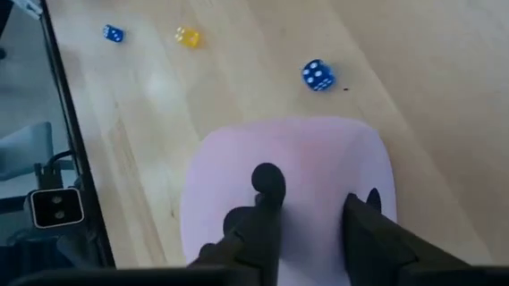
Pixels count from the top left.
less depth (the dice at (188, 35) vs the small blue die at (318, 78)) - the small blue die
